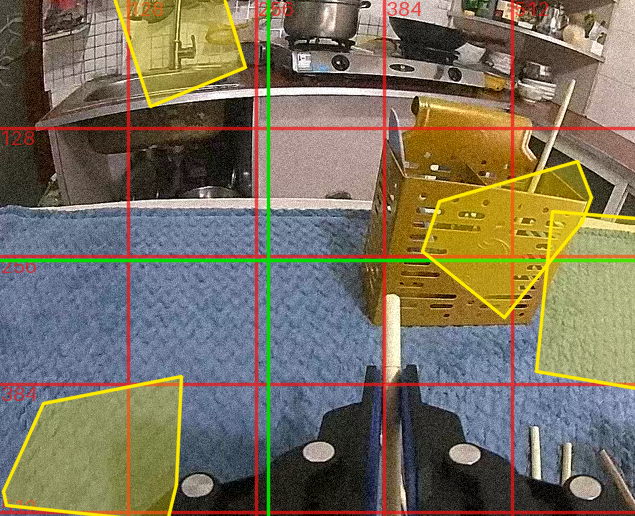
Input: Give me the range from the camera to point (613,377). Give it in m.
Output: 0.26
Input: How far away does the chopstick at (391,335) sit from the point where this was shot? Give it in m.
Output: 0.13
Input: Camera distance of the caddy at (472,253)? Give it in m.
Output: 0.27
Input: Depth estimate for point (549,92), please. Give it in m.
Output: 1.49
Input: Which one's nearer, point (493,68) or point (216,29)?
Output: point (216,29)
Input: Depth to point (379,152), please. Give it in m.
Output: 1.28
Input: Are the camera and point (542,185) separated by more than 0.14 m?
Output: yes
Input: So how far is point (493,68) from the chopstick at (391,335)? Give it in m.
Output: 1.81
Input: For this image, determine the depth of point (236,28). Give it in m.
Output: 1.28
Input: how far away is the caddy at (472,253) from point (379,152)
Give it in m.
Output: 1.08
